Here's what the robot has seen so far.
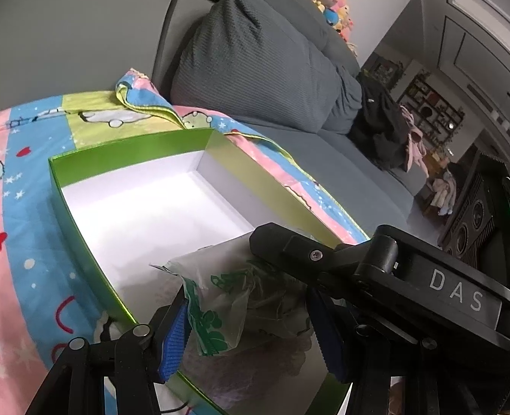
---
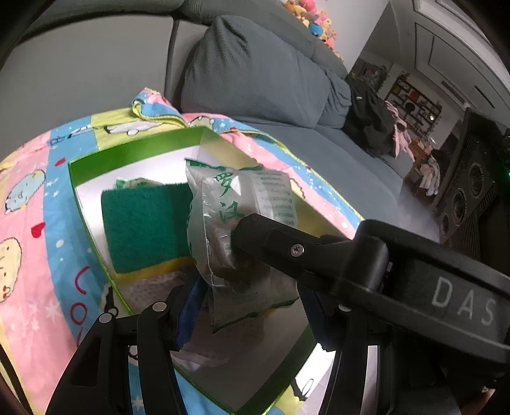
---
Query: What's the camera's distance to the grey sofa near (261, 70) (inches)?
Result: 16.8 inches
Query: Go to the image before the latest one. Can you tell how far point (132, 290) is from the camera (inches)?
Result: 6.7 inches
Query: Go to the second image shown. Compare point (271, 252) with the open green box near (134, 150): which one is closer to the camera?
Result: Point (271, 252)
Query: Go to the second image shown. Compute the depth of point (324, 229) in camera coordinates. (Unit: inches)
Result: 8.4 inches
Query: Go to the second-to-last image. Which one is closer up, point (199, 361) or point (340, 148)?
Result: Point (199, 361)
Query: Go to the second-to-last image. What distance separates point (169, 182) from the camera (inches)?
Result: 10.9 inches
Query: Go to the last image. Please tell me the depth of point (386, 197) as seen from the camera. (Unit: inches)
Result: 24.0 inches
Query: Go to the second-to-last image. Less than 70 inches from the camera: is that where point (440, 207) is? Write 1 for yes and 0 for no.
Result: 0
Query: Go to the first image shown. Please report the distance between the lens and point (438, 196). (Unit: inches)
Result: 98.0 inches
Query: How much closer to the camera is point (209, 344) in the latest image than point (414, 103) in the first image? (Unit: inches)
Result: 122.7 inches
